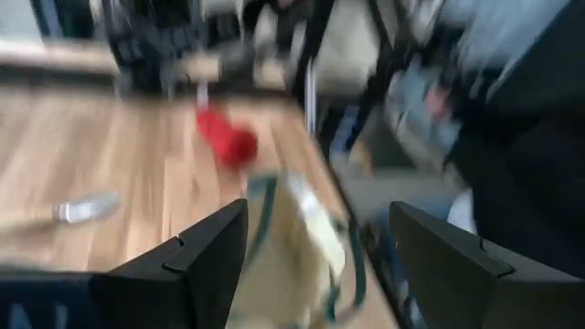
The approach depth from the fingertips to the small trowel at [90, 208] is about 0.283 m.
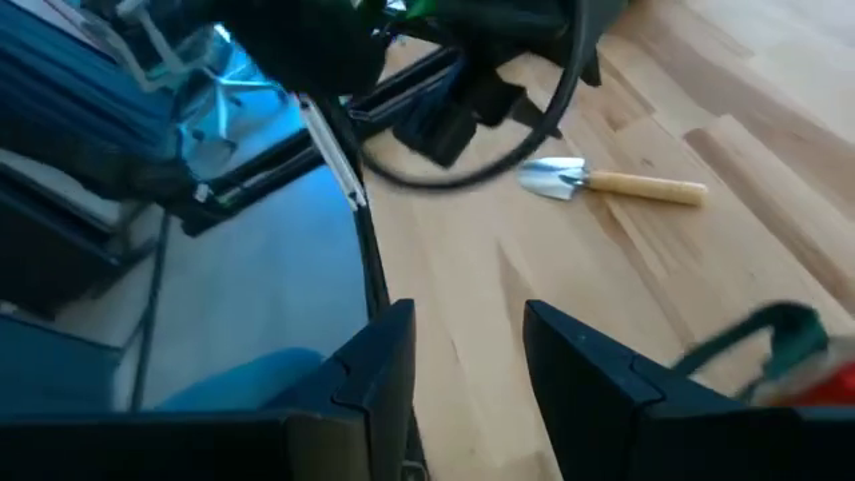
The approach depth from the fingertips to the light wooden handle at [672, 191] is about 0.255 m.
